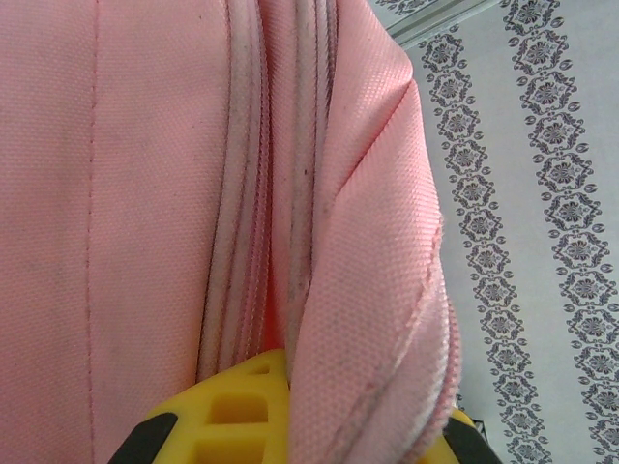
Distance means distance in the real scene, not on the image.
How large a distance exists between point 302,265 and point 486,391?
76.4 centimetres

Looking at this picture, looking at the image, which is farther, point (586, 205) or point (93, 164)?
point (586, 205)

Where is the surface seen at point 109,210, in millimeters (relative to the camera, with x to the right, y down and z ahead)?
(-55, -7, 108)

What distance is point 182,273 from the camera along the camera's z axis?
9.4cm

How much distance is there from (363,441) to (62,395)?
9.6 cm

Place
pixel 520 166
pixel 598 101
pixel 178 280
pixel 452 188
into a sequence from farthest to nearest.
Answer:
pixel 452 188 → pixel 520 166 → pixel 598 101 → pixel 178 280

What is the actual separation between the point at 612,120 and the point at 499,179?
0.159 metres

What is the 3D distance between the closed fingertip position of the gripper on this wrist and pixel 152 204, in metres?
0.059

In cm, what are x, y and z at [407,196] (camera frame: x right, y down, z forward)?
(1.8, -0.7, 6.6)

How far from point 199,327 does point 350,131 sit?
0.058 metres

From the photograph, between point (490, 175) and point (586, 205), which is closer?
point (586, 205)

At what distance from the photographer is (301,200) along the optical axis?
78 mm

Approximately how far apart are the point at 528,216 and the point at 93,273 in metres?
0.646

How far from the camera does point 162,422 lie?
0.061 meters

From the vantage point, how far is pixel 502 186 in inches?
24.20

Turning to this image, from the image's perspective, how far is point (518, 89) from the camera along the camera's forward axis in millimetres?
574

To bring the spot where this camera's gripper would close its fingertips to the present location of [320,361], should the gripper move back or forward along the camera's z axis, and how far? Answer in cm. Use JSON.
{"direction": "back", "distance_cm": 3.5}

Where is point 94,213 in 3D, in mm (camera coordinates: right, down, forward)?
(-61, -6, 110)

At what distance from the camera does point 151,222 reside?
10.0 centimetres

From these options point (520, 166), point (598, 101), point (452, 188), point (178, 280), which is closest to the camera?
point (178, 280)

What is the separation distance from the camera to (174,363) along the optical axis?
0.091 meters

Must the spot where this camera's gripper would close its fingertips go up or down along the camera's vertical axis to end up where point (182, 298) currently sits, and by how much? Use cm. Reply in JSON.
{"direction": "up", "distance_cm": 1.9}

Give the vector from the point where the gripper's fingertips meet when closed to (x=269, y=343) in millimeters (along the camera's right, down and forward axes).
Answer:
(-9, -7, 0)

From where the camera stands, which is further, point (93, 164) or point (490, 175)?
point (490, 175)

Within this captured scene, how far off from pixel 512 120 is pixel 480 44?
0.131 metres

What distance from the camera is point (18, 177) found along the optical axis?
0.110 metres

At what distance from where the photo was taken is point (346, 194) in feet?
0.223
